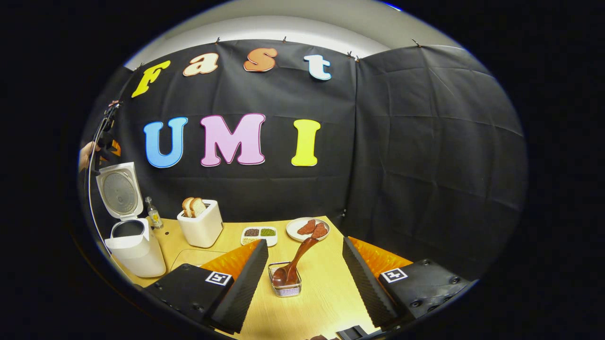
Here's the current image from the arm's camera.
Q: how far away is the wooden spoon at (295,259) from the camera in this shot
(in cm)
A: 32.2
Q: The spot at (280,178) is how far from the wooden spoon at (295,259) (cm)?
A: 58.5
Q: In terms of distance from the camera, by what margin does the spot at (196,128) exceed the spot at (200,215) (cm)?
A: 17.4
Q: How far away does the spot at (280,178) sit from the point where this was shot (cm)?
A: 85.5
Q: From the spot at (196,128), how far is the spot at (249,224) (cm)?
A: 63.9
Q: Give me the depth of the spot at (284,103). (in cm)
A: 78.8
